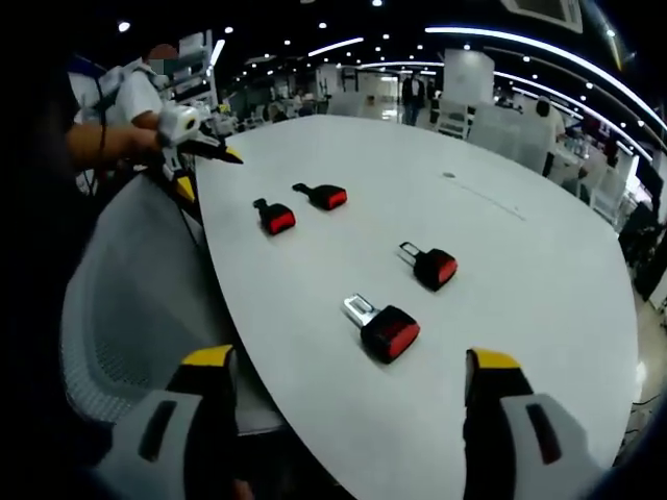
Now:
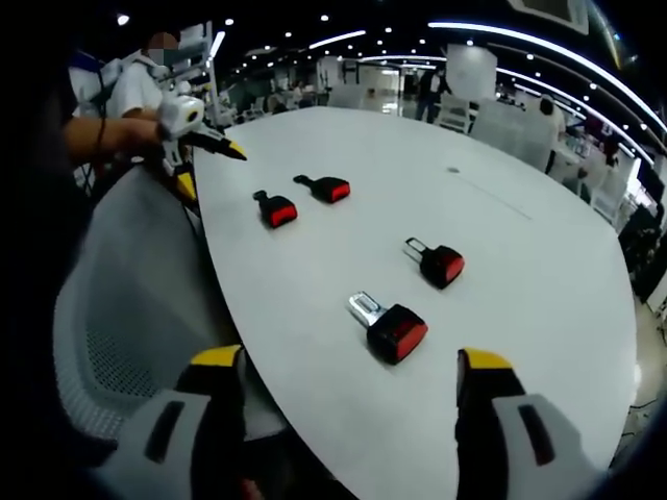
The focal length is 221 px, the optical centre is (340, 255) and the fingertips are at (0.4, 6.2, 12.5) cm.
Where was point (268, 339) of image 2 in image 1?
[266, 340]
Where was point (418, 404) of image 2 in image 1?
[412, 402]
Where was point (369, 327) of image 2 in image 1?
[363, 327]
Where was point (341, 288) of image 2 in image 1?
[336, 291]
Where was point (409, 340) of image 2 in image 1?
[401, 339]
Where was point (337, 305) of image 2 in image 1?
[332, 308]
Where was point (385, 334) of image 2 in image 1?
[378, 334]
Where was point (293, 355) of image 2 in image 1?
[290, 356]
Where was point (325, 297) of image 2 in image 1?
[321, 301]
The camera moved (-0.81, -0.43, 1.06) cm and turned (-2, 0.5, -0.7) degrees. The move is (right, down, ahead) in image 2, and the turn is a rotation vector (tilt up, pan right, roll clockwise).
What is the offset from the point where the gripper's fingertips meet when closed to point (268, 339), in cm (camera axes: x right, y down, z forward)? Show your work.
In image 1: (266, 340)
Lens distortion: small
With the camera's turn undone = (266, 340) rotated by (2, -0.5, 0.7) degrees = (264, 331)
Parallax in y = 331 - 339 = -8 px, too small to triangulate
Depth ≈ 22.0 cm
Right of the camera ≈ -7.9 cm
Down from the camera ≈ 9.2 cm
From the fingertips = (right, down, depth) - fingertips = (-7.9, 9.2, 22.0) - (0.4, 6.2, 12.5) = (-8.3, 3.0, 9.5) cm
Between the fingers? no
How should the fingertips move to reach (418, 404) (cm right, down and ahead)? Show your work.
In image 1: (412, 402)
Lens distortion: too large to triangulate
Depth ≈ 16.3 cm
Right of the camera ≈ 7.3 cm
Down from the camera ≈ 14.1 cm
From the fingertips = (right, down, depth) - fingertips = (7.3, 14.1, 16.3) - (0.4, 6.2, 12.5) = (6.9, 7.9, 3.8) cm
Between the fingers? no
